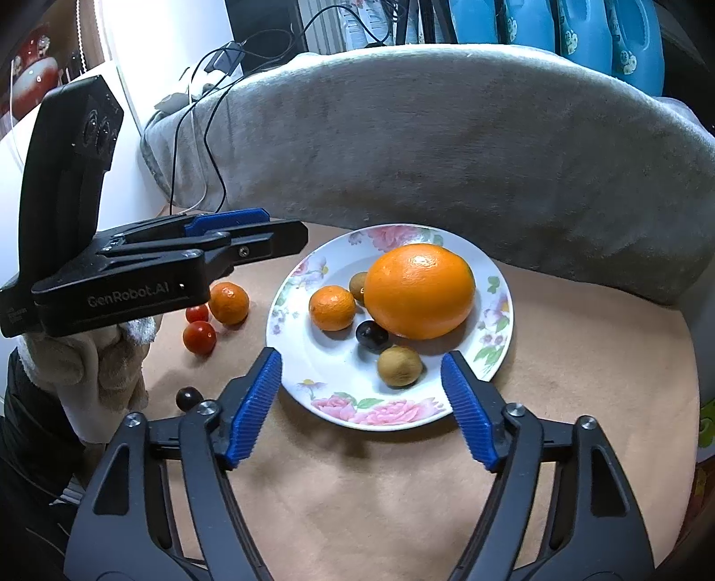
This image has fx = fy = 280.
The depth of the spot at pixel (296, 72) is 7in.
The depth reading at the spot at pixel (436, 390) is 6in.
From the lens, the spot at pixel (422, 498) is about 5in away.
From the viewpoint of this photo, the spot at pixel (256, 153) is 11in away.
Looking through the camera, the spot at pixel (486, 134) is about 7in away.
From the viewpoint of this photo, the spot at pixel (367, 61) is 6in away.
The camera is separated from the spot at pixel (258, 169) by 12in.
